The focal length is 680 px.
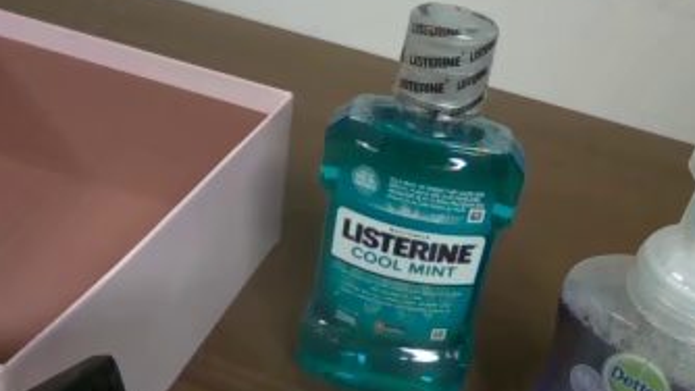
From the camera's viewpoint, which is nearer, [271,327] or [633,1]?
[271,327]

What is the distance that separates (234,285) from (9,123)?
6.80 inches

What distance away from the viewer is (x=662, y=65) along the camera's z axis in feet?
1.794

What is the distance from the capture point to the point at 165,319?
0.281 m

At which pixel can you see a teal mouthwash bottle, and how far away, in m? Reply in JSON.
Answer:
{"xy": [413, 242], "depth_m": 0.254}

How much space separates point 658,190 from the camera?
497mm

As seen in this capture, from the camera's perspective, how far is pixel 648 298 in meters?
0.211

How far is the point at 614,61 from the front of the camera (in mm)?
561

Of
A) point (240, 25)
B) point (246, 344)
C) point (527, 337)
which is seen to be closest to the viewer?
point (246, 344)

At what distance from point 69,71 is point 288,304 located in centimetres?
16.9

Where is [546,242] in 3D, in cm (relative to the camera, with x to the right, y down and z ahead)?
(12.8, 3.0, 42.3)

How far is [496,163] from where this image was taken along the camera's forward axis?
239 mm

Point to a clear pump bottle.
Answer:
(677, 346)

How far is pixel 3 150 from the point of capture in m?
0.425

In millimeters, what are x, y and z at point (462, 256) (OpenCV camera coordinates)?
(45, 23, 258)

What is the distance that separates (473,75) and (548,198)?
10.50 inches

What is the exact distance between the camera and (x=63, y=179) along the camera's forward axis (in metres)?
0.415

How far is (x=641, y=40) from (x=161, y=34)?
41.8cm
